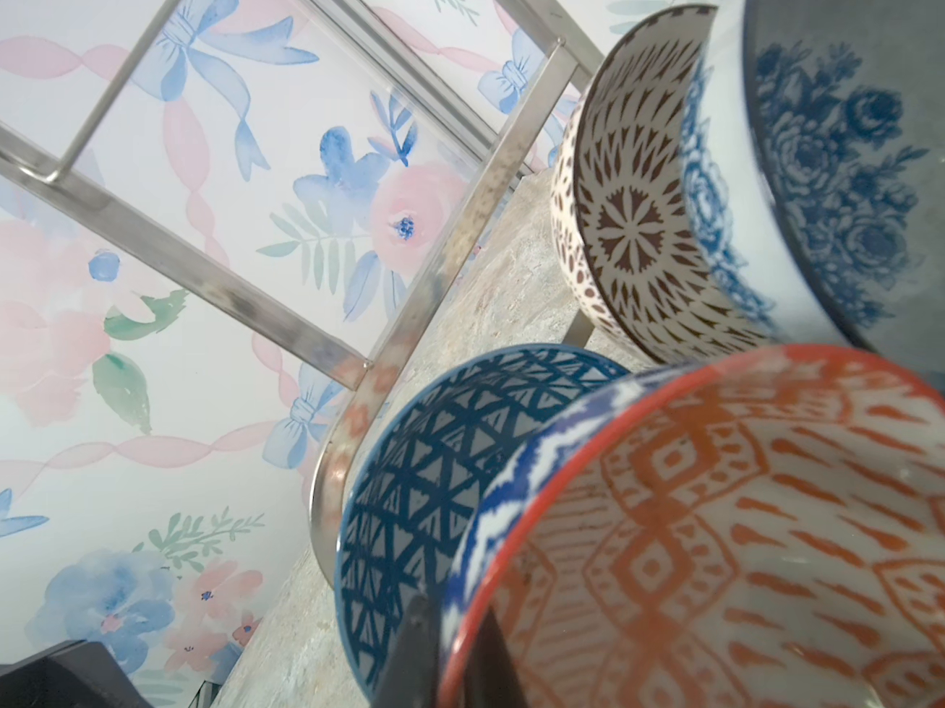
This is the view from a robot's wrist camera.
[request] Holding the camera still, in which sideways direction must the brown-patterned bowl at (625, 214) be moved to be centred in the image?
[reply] left
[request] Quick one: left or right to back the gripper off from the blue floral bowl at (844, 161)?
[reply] left
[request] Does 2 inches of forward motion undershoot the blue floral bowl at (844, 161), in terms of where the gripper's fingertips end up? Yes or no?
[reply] yes
